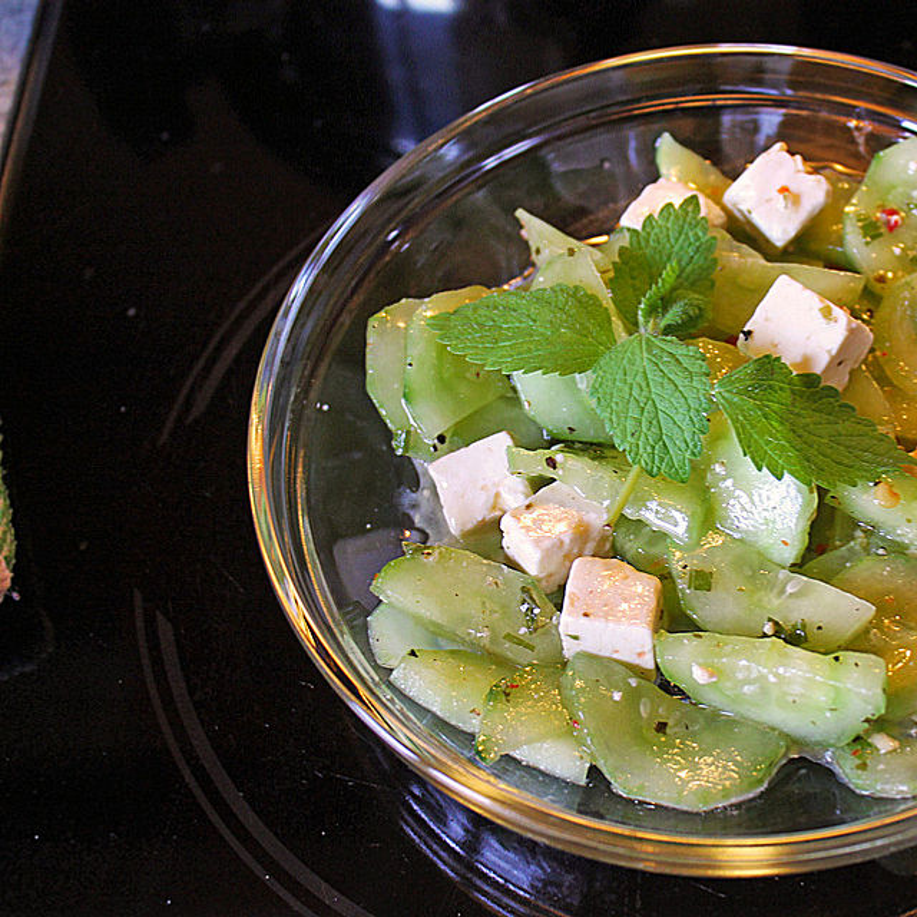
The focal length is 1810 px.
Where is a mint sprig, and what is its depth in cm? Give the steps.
Position in the image: (671, 368)
Edges: (486, 295), (903, 463)
Span in pixels = √((903 - 486)² + (463 - 295)²) = 450 px
Real span ≈ 8.7 cm
Depth = focal length × real span / span in pixels = 1810 × 8.7 / 450 = 35.0 cm
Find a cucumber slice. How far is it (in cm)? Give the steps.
Position in the image: (778, 684)
Edges: (655, 655), (881, 707)
Span in pixels = √((881 - 655)² + (707 - 655)²) = 232 px
Real span ≈ 4.2 cm
Depth = focal length × real span / span in pixels = 1810 × 4.2 / 232 = 32.8 cm
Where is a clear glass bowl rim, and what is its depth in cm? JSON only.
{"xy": [771, 847], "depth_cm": 32.6}
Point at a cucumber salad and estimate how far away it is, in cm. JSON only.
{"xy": [722, 485], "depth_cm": 35.2}
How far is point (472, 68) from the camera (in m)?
0.471
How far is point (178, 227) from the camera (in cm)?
44.1
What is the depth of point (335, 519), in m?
0.379
